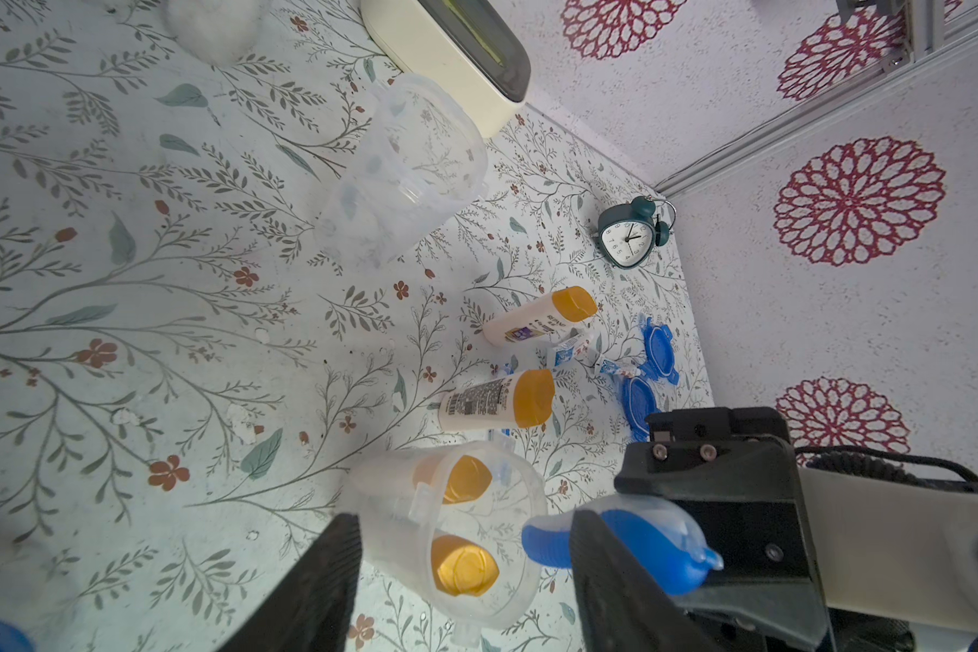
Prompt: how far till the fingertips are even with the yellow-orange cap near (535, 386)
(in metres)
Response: 0.147 metres.

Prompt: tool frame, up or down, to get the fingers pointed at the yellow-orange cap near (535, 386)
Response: Down.

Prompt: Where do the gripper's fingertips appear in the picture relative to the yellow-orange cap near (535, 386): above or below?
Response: Below.

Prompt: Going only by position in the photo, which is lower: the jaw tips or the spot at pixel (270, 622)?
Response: The spot at pixel (270, 622).

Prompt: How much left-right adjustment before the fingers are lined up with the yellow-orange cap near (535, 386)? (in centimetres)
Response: Right by 4.2 centimetres.

